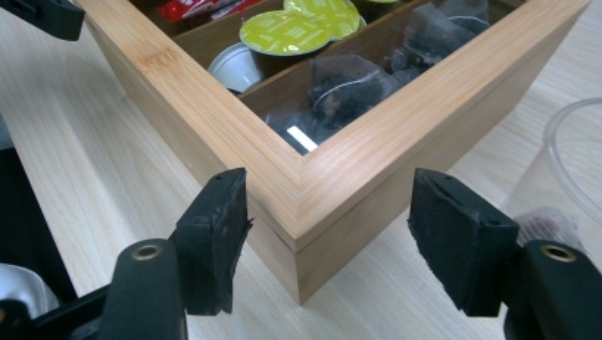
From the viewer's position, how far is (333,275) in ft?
0.58

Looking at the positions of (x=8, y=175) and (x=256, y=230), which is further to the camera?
(x=8, y=175)

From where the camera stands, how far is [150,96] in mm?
168

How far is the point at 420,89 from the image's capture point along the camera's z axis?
14.1 cm

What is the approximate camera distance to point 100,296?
0.203 ft

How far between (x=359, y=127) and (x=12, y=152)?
361mm

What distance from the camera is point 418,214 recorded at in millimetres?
95

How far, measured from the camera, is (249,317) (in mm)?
168

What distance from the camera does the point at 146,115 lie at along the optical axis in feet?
0.80

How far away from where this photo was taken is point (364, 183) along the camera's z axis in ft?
0.37

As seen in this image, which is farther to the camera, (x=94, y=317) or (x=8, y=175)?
(x=8, y=175)

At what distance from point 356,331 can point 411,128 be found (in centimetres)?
10.6

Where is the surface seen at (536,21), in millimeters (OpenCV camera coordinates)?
(129, -82, 174)

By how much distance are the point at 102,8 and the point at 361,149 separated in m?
0.18

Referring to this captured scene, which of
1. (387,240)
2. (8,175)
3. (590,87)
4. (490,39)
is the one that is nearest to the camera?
(490,39)

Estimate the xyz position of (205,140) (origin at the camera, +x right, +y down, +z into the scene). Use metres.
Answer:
(-0.037, -0.012, 0.126)

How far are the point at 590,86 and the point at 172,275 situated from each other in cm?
35.6

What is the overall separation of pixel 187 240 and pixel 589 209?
0.383ft

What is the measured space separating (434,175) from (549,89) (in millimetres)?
258

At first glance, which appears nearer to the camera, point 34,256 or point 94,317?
point 94,317

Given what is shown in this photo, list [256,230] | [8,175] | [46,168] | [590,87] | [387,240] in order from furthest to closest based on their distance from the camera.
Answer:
[8,175] > [590,87] > [46,168] > [387,240] > [256,230]

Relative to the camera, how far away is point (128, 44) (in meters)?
0.16

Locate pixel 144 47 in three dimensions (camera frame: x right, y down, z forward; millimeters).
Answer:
(-79, -62, 161)
